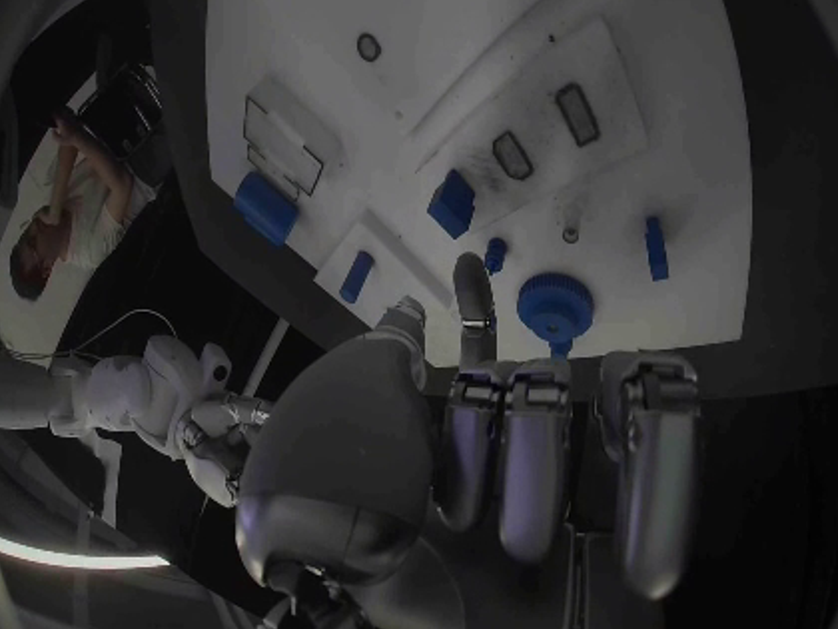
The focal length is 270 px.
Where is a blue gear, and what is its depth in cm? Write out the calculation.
Location: (557, 308)
Endpoints: (535, 330), (581, 283)
Apparent span = sqrt((581 - 535)^2 + (330 - 283)^2) = 66 px
True span: about 4.7 cm
Depth = focal length * true span / apparent span = 270 * 4.7 / 66 = 19.2 cm
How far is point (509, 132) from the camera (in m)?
0.112
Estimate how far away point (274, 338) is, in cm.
115.6
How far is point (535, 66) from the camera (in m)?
0.085
